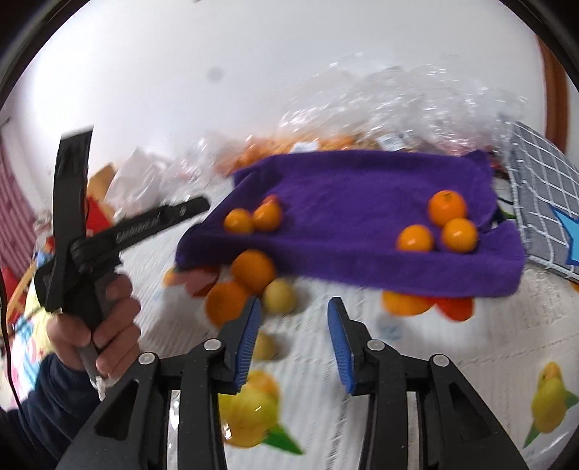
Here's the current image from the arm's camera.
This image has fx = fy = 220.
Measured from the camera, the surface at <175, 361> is 6.9 cm away.
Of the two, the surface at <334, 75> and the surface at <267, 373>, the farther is the surface at <334, 75>.
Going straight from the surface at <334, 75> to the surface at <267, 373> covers 48.5 cm.
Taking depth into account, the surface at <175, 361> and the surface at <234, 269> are 11.8 cm apart.
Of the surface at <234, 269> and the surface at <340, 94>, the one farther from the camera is the surface at <340, 94>.
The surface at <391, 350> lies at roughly 7.1 cm from the camera.
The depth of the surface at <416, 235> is 16.6 cm.
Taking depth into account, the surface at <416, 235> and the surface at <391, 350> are 12.5 cm apart.
